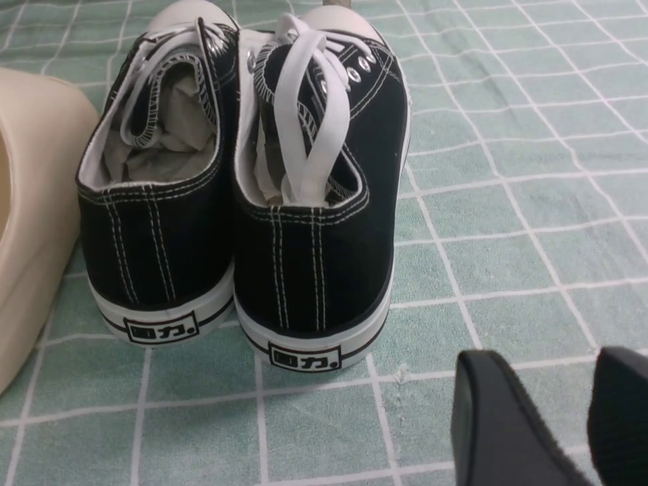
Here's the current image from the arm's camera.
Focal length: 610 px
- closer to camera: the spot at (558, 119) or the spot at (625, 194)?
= spot at (625, 194)
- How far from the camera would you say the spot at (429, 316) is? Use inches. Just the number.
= 11.1
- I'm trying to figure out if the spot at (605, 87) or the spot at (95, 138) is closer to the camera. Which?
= spot at (95, 138)
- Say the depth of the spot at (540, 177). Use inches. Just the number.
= 13.9
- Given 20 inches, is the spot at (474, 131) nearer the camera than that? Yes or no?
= yes
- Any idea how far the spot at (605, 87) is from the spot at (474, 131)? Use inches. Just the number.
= 4.1
